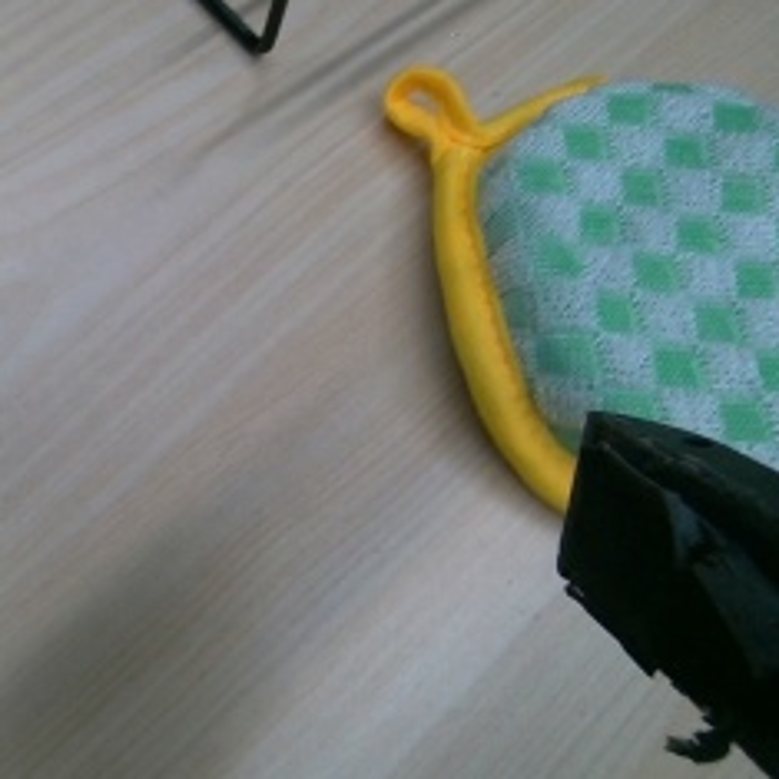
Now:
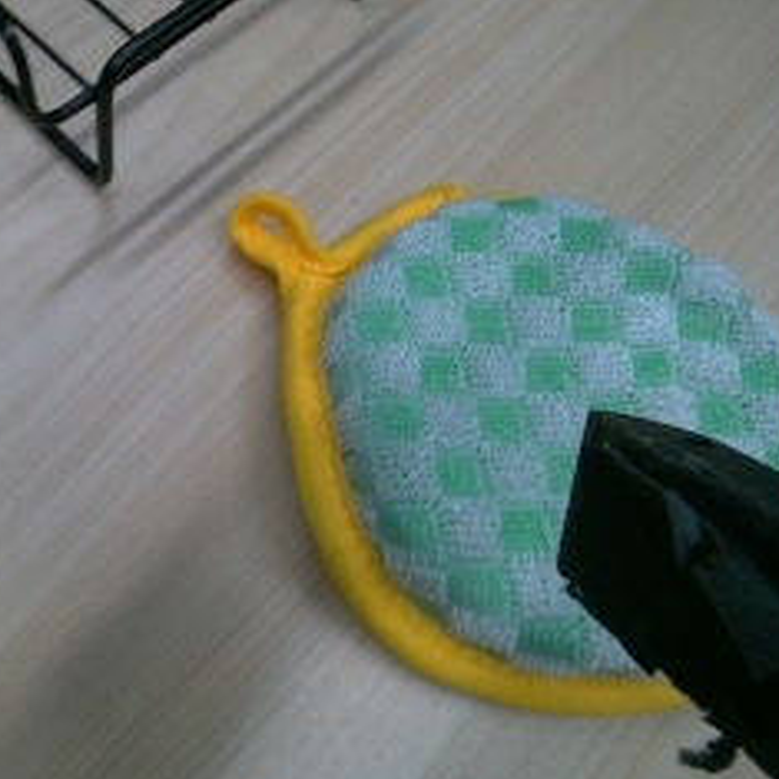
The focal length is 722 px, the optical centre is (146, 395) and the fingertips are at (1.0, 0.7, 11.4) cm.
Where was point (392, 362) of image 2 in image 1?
[554, 210]
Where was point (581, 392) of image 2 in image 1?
[729, 255]
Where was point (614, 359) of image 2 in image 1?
[761, 229]
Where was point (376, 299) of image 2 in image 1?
[537, 157]
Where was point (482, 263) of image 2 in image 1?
[637, 134]
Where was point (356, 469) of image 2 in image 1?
[515, 305]
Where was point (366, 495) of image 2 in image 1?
[525, 327]
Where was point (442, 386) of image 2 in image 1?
[599, 236]
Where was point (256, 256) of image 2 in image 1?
[409, 128]
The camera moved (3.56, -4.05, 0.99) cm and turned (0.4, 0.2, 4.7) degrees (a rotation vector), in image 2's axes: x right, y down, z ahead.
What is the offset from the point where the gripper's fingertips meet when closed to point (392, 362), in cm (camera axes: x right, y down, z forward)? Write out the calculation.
Same point in image 1: (554, 210)
Lens distortion: small
Corrected for the turn = (554, 210) rotated by (-0.4, -0.2, -4.7) degrees = (534, 183)
Parallax in y = 183 - 362 = -179 px
Pixels from centre = 183 - 395 = -212 px
Depth = (focal length · move down - pixels from centre · move ahead) / parallax = (722 · (-4.05) - (-212) · 0.99) / (-179) = (-2924.1 - (-209.88)) / (-179) = -2714.22 / (-179) = 15.2 cm
Right of the camera = (x - centre x) · depth / focal length = (392 - 146) · 15.2 / 722 = 5.2 cm
Down from the camera = (y - centre y) · depth / focal length = (362 - 395) · 15.2 / 722 = -0.7 cm
Offset = (right, down, depth) - fingertips = (5.2, -0.7, 15.2) - (1.0, 0.7, 11.4) = (4.2, -1.4, 3.8) cm
Between the fingers? no
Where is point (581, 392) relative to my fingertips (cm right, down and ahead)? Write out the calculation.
Same point in image 1: (729, 255)
Lens distortion: small
Corrected for the turn = (729, 255) rotated by (-0.4, -0.2, -4.7) degrees = (711, 214)
Parallax in y = 214 - 392 = -178 px
Pixels from centre = 214 - 395 = -181 px
Depth = (focal length · move down - pixels from centre · move ahead) / parallax = (722 · (-4.05) - (-181) · 0.99) / (-178) = (-2924.1 - (-179.19)) / (-178) = -2744.91 / (-178) = 15.4 cm
Right of the camera = (x - centre x) · depth / focal length = (581 - 146) · 15.4 / 722 = 9.3 cm
Down from the camera = (y - centre y) · depth / focal length = (392 - 395) · 15.4 / 722 = -0.1 cm
Offset = (right, down, depth) - fingertips = (9.3, -0.1, 15.4) - (1.0, 0.7, 11.4) = (8.3, -0.8, 4.0) cm
Between the fingers? no
